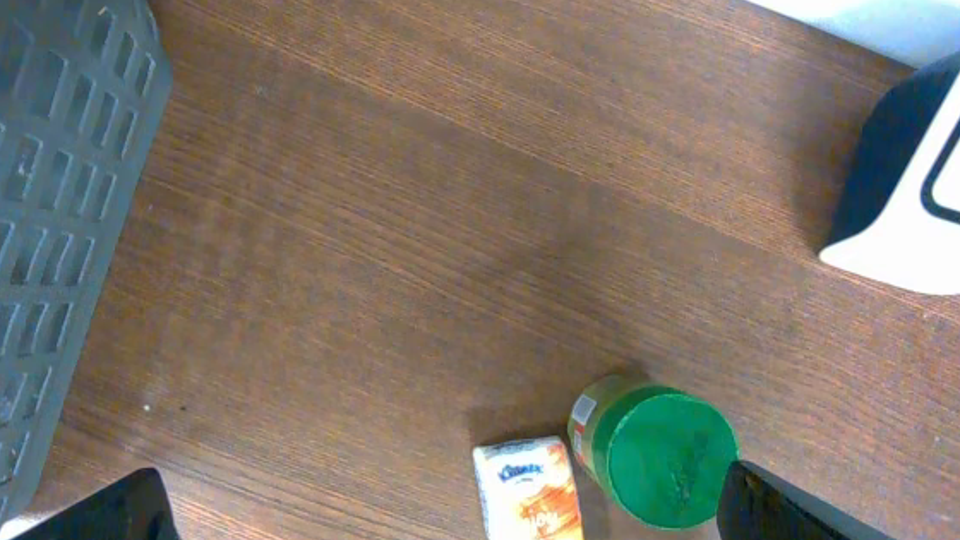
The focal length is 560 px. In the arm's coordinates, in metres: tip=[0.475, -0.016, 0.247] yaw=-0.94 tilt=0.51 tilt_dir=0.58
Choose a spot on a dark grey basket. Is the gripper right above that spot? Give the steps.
Dark grey basket: pixel (33, 66)
Spot straight below the gripper: (435, 376)
Error right in the image ≈ -0.161 m
Error up in the image ≈ 0.131 m
Image right, in the arm's axes = (cos(yaw), sin(yaw)) = (cos(-0.94), sin(-0.94)) = (0.590, -0.808)
Image up, in the arm's axes = (-sin(yaw), cos(yaw)) = (0.808, 0.590)
Move = error right · image right + error up · image up = -0.161 · (0.590, -0.808) + 0.131 · (0.808, 0.590) = (0.011, 0.207) m
Goal = tip + move = (0.475, -0.016) + (0.011, 0.207) = (0.486, 0.191) m
Distance to move = √(0.011² + 0.207²) = 0.207 m
Lined up (within 0.02 m)? 0.207 ≥ 0.02, so no
